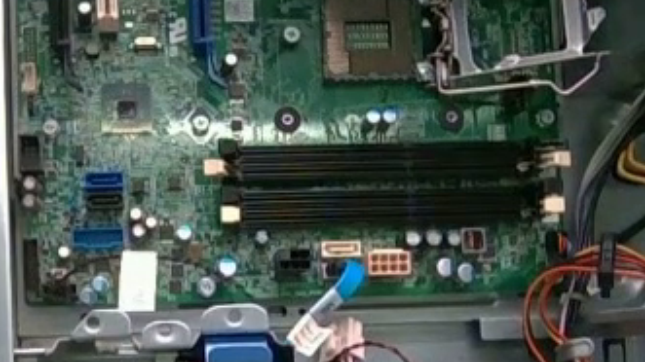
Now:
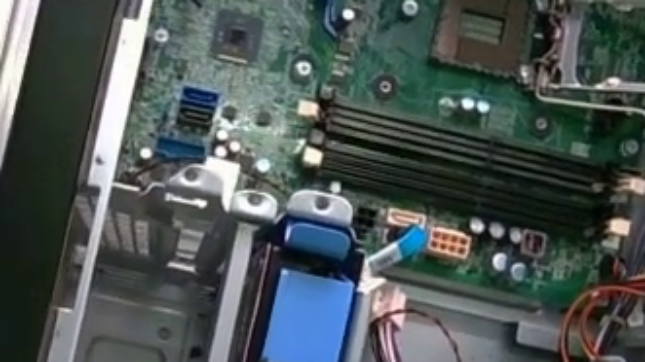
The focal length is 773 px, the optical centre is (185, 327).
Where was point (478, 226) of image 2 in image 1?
[414, 238]
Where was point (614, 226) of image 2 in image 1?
[549, 205]
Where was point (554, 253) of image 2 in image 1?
[497, 243]
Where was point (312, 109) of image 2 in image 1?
[219, 167]
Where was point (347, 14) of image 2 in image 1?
[230, 59]
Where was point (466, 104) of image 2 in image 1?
[372, 116]
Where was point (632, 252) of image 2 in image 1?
[573, 222]
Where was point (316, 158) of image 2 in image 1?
[235, 215]
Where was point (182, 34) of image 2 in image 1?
[70, 119]
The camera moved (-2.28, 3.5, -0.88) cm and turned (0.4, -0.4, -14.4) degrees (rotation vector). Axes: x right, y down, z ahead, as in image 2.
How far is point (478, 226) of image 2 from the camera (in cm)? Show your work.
Same point in image 1: (414, 238)
Lens distortion: small
Corrected for the turn = (414, 238) rotated by (-0.4, 0.4, 14.4) degrees = (434, 304)
Parallax in y = 304 − 226 = 78 px
Pixels from centre = 304 − 327 = -23 px
Depth = (focal length × move down − pixels from centre × move ahead) / parallax = (773 × 3.5 − (-23) × (-0.88)) / 78 = (2705.5 − 20.24) / 78 = 2685.26 / 78 = 34.4 cm
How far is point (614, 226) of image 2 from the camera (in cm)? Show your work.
Same point in image 1: (549, 205)
Lens distortion: small
Corrected for the turn = (549, 205) rotated by (-0.4, 0.4, 14.4) degrees = (574, 305)
Parallax in y = 305 − 226 = 79 px
Pixels from centre = 305 − 327 = -22 px
Depth = (focal length × move down − pixels from centre × move ahead) / parallax = (773 × 3.5 − (-22) × (-0.88)) / 79 = (2705.5 − 19.36) / 79 = 2686.14 / 79 = 34.0 cm
